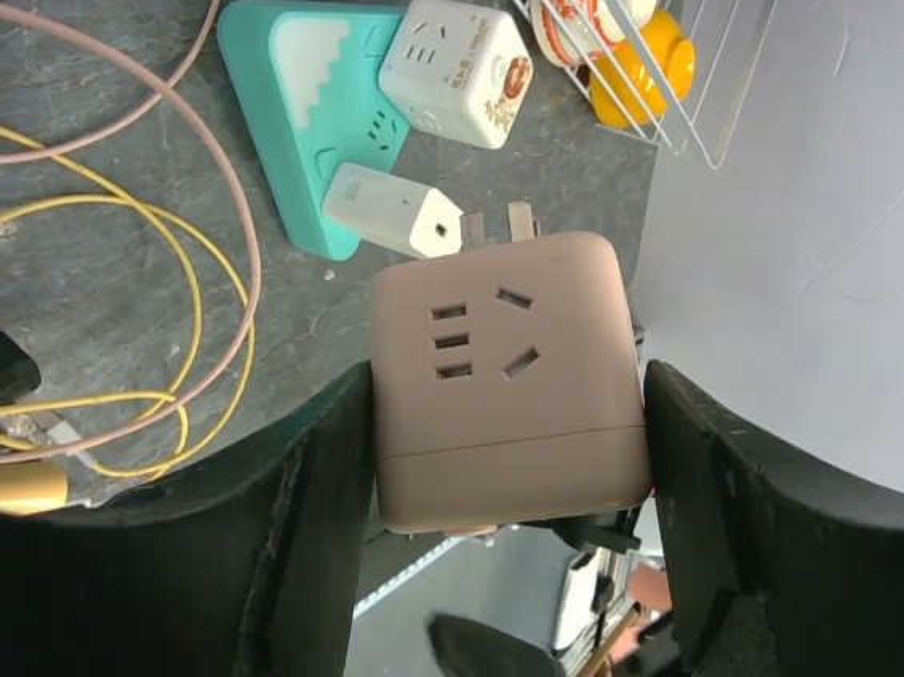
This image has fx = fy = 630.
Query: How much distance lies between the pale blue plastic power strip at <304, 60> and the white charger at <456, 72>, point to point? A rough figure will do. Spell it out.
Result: seven centimetres
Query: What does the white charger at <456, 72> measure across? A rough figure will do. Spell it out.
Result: seven centimetres
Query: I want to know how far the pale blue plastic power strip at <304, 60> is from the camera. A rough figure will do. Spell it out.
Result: twenty-eight centimetres
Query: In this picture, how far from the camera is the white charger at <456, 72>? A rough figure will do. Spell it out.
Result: thirty-one centimetres
